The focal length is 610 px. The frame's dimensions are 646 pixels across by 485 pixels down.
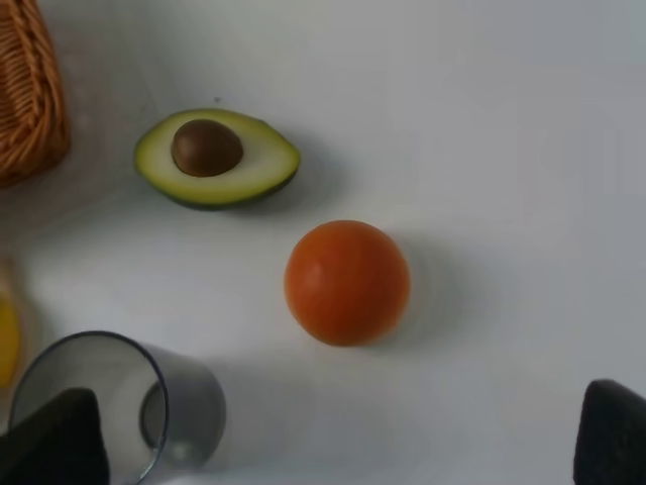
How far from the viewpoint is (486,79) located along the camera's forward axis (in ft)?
1.271

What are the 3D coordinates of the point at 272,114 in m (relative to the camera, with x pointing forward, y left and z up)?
(0.400, 0.035, 0.084)

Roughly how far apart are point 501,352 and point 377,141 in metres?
0.146

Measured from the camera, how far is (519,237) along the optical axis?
14.02 inches

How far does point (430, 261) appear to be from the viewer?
0.359m

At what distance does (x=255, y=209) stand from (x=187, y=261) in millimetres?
52

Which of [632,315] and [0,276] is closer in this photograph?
[632,315]

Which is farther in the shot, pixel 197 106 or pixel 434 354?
pixel 197 106

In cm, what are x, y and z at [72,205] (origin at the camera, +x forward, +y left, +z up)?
(39.8, 16.3, 2.5)

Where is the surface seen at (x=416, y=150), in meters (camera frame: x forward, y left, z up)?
(0.380, -0.056, 0.058)

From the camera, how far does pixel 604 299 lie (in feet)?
1.117

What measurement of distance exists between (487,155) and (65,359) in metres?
0.257

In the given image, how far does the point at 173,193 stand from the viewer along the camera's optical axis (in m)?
0.349

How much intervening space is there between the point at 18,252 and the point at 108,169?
7.6 centimetres

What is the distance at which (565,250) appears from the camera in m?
0.351

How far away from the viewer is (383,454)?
0.332m

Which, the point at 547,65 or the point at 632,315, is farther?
the point at 547,65

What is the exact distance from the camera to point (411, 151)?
14.96 inches

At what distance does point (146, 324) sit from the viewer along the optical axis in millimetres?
368

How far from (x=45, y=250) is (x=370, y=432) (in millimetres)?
231

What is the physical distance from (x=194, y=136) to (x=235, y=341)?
0.393 feet
